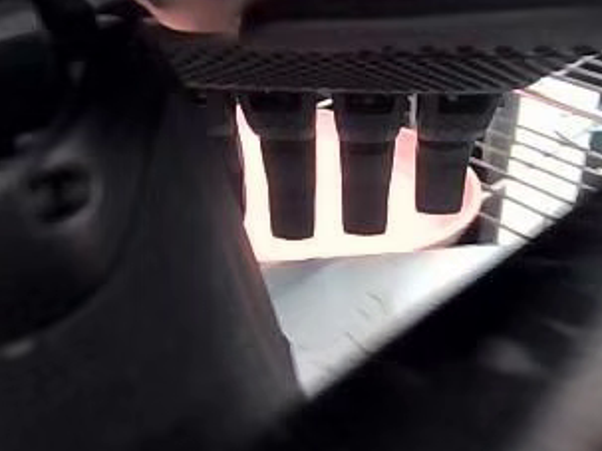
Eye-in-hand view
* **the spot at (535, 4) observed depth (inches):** 2.4
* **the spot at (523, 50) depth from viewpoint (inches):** 2.8
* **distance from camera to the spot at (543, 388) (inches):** 3.0
